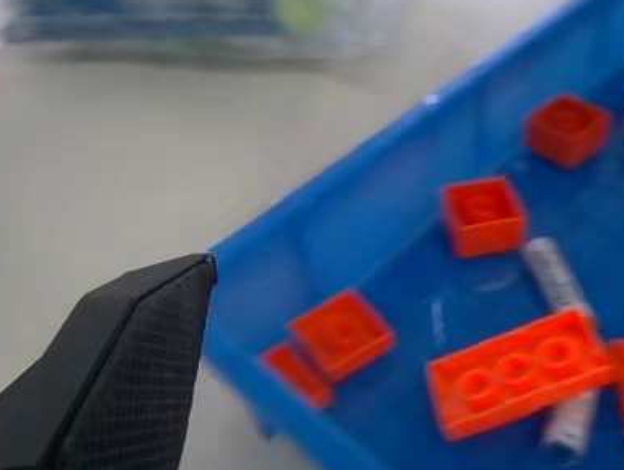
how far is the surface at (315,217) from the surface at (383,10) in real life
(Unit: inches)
7.8 in
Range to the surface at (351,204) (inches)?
10.3 in
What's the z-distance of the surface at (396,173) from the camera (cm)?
27.3 cm
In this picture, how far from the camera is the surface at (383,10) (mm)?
391 mm
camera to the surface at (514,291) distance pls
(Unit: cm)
26.7 cm
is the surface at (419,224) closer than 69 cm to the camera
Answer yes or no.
yes
